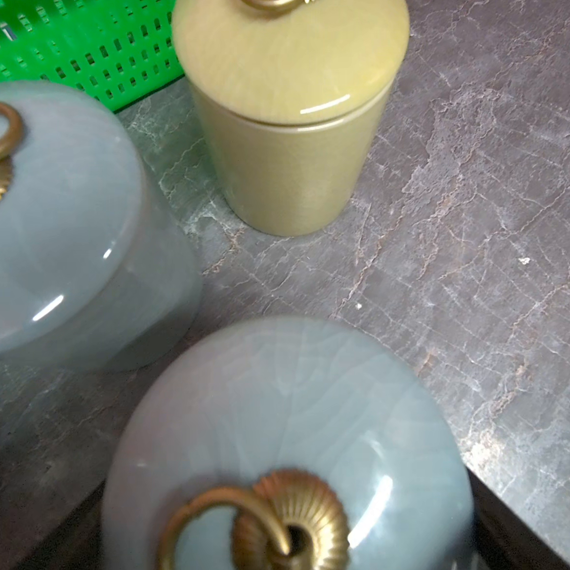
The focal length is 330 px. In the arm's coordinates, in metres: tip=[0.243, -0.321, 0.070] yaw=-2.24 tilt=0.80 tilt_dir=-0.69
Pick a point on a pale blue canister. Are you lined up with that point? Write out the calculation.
Pale blue canister: pixel (279, 422)
Going straight down, the gripper lands at: (288, 469)
Offset right in the picture ≈ -0.002 m
Offset up in the picture ≈ 0.014 m
Picture right, in the arm's axes = (cos(yaw), sin(yaw)) = (cos(-2.24), sin(-2.24)) = (-0.620, -0.784)
Picture up, in the arm's axes = (-sin(yaw), cos(yaw)) = (0.784, -0.620)
Move = offset right × picture right + offset up × picture up = -0.002 × (-0.620, -0.784) + 0.014 × (0.784, -0.620) = (0.012, -0.007) m
Target = tip + move = (0.243, -0.321) + (0.012, -0.007) = (0.255, -0.328) m
Distance to move = √(0.012² + (-0.007)²) = 0.014 m
Lined up (within 0.02 m)? 0.014 < 0.02, so yes
